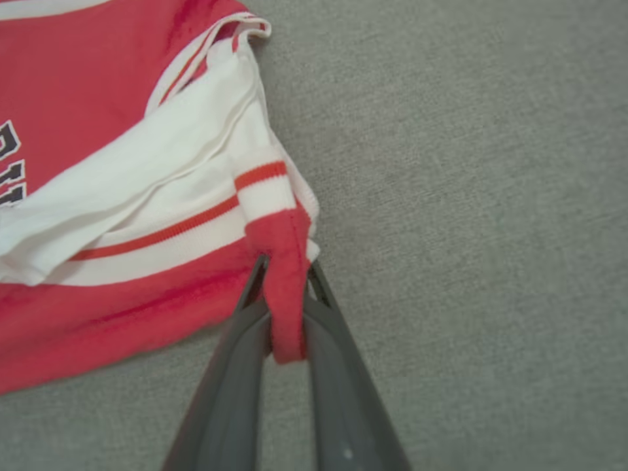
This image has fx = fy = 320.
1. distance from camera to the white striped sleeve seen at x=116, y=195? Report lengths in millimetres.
Estimated at 127 mm.
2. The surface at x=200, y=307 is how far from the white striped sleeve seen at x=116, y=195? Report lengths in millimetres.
That's roughly 60 mm.
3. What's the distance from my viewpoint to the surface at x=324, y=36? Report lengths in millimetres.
I'd estimate 165 mm.
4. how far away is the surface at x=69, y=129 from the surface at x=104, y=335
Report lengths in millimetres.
About 107 mm apart.
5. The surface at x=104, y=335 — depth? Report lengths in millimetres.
That's 126 mm.
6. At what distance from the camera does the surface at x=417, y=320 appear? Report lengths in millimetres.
Roughly 129 mm.
